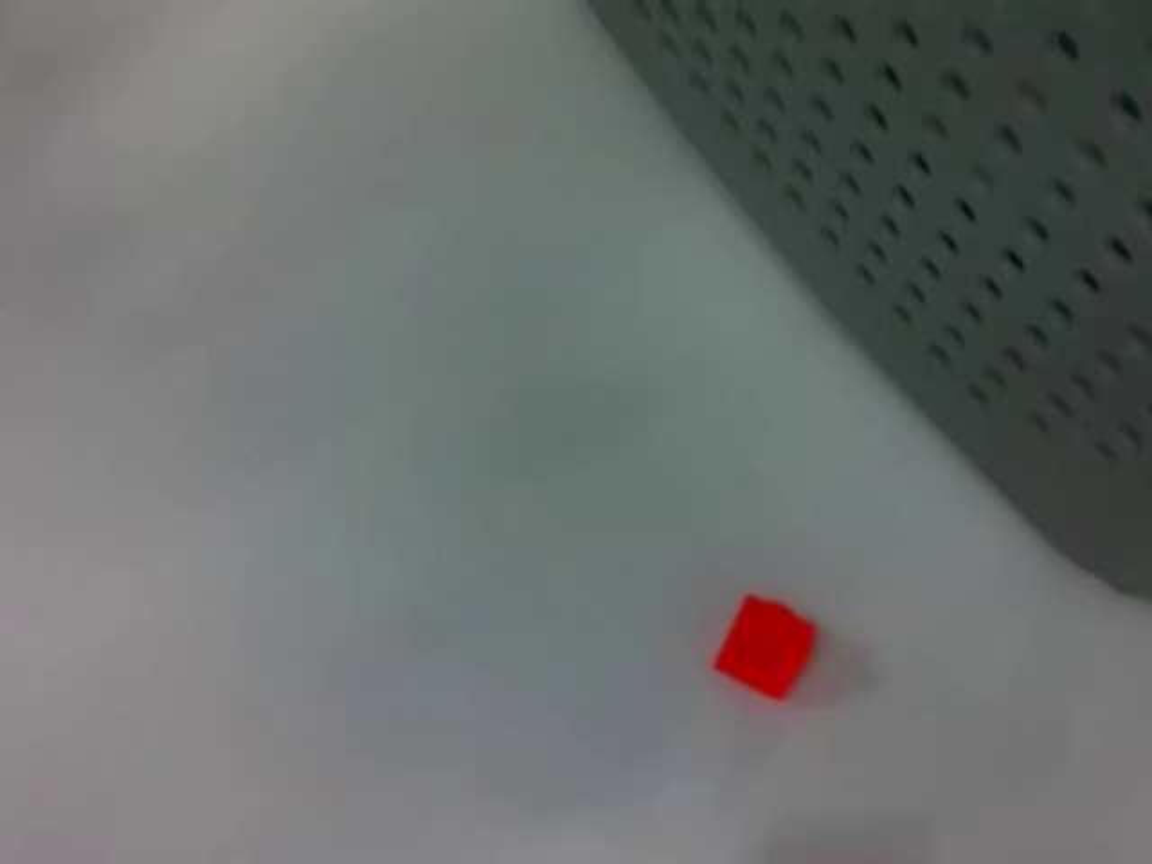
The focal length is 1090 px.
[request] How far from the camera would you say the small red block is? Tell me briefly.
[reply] Looks like 22.9 cm.
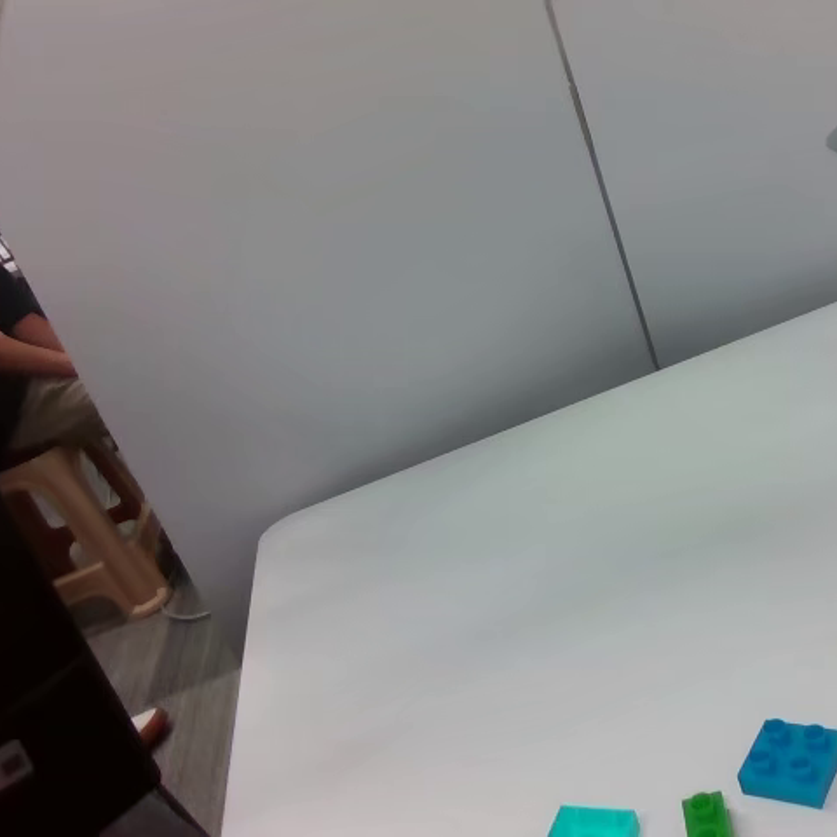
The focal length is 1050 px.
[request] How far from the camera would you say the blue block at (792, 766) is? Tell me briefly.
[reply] Looks like 39.6 cm.
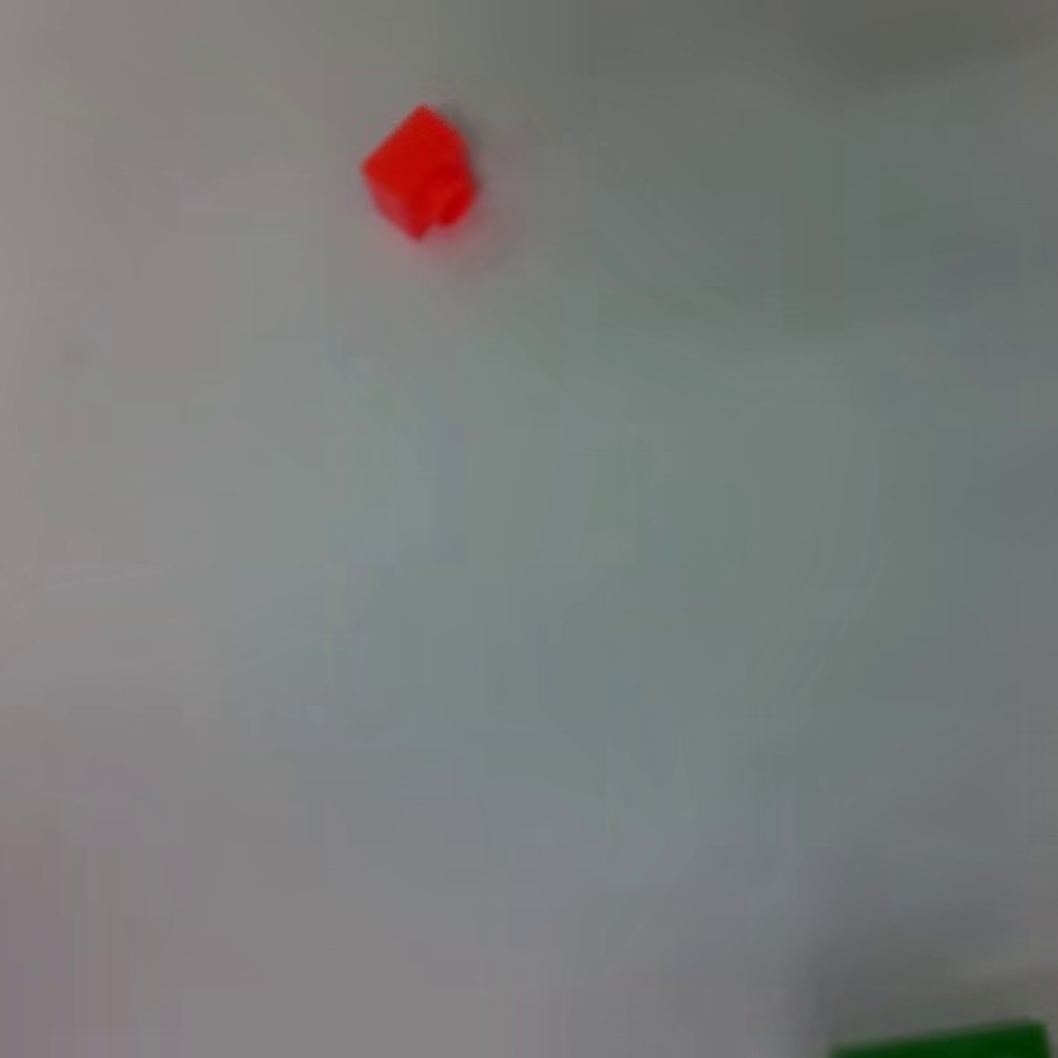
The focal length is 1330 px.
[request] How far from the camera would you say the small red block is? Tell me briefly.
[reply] Looks like 23.8 cm.
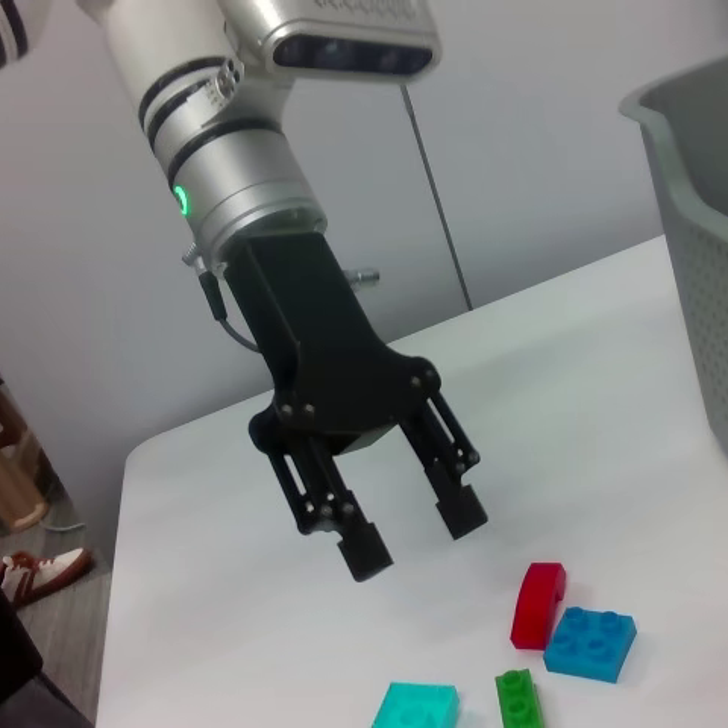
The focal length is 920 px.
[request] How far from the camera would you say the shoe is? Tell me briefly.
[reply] Looks like 181.7 cm.
